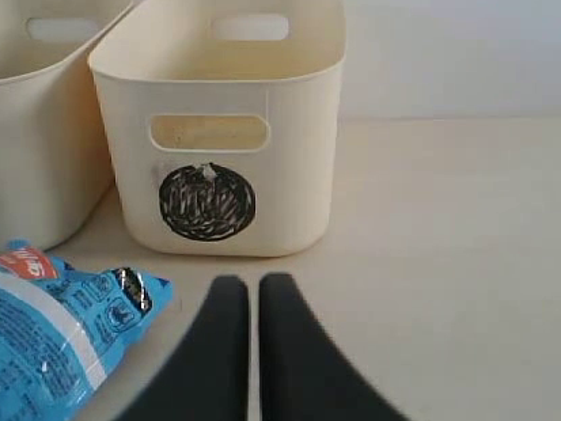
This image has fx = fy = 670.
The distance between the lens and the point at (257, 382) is 4 inches.
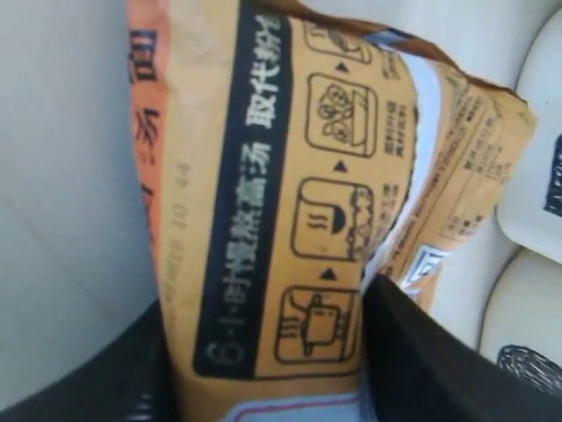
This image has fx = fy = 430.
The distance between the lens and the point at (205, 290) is 3 inches.
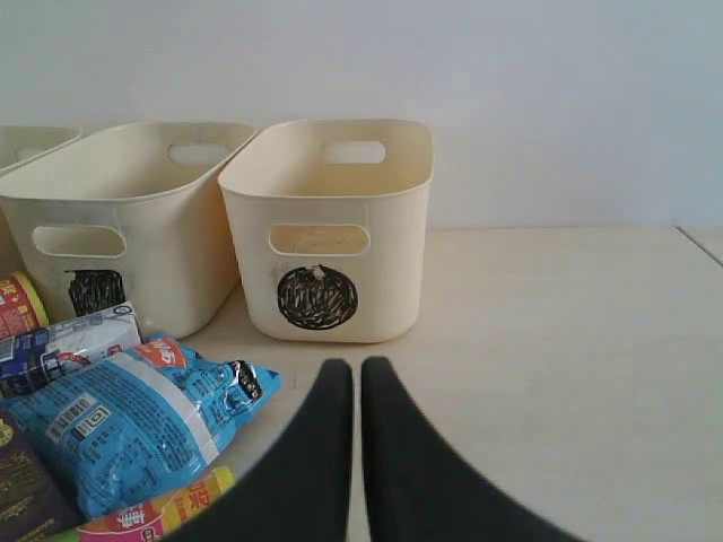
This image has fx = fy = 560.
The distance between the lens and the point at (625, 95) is 24 inches.
